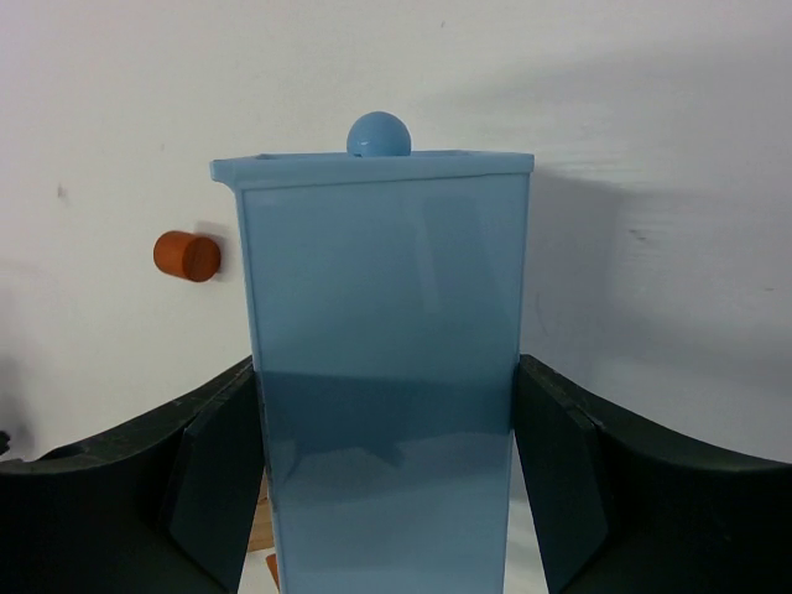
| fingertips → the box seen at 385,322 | 3 cm |
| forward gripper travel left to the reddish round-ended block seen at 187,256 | 13 cm |
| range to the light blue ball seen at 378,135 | 12 cm |
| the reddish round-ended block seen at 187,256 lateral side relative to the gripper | left |
